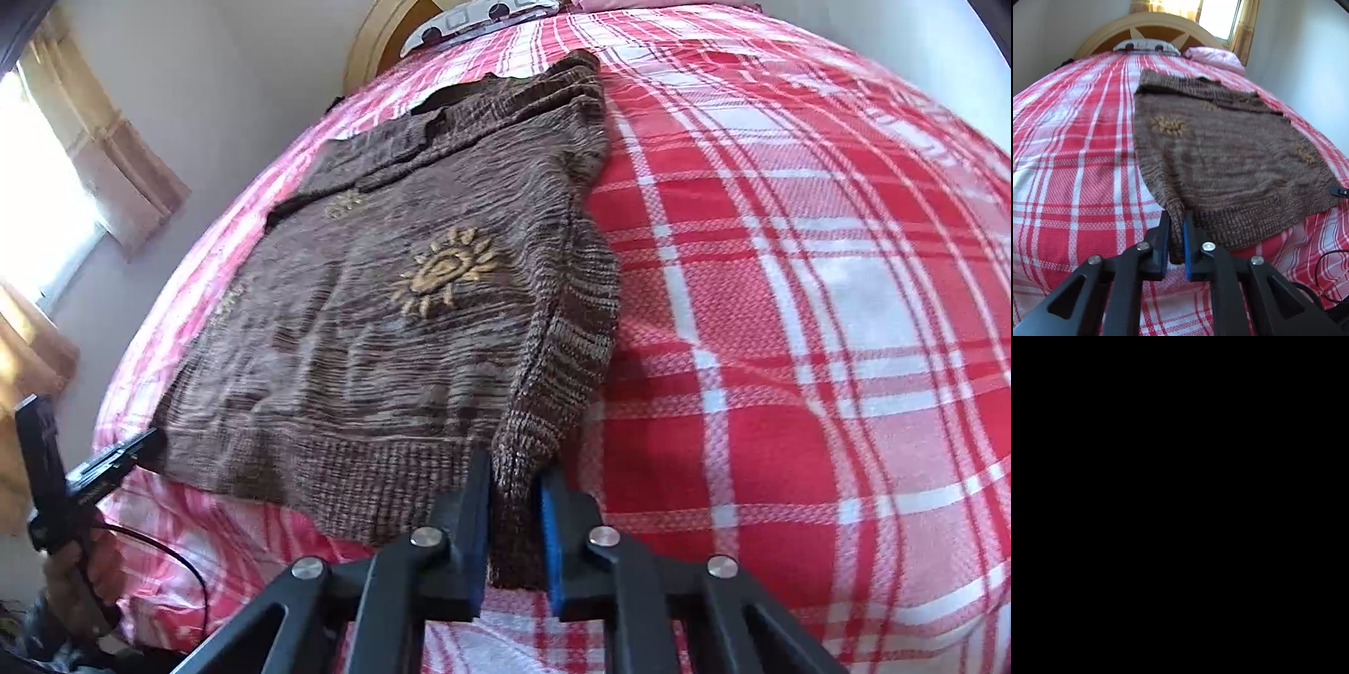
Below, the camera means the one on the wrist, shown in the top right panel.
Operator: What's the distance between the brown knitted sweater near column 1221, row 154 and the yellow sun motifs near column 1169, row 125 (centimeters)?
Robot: approx 8.5cm
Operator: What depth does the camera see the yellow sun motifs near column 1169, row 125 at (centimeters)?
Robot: Maybe 22.1cm.
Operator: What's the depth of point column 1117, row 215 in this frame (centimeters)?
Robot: 11.8cm.
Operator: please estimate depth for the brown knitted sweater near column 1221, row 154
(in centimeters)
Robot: 19.6cm.
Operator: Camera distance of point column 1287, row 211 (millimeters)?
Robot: 155mm.
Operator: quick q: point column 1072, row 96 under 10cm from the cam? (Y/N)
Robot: N.
